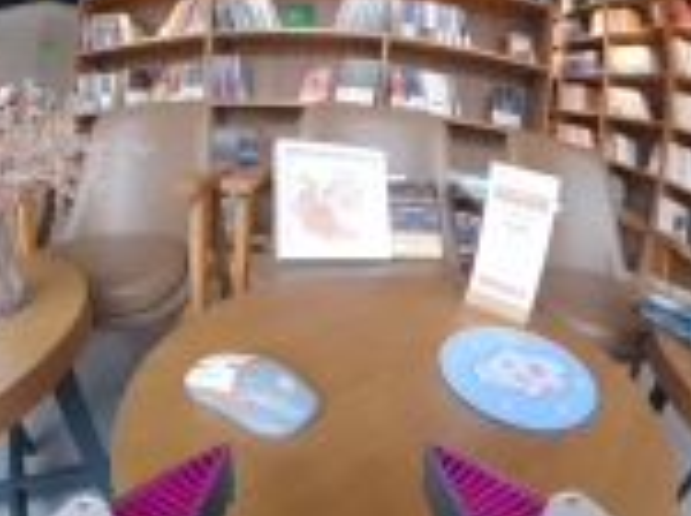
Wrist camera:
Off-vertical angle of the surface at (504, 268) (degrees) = 0
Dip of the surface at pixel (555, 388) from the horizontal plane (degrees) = 1
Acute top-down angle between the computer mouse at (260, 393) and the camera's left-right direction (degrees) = 22
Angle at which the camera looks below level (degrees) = 21
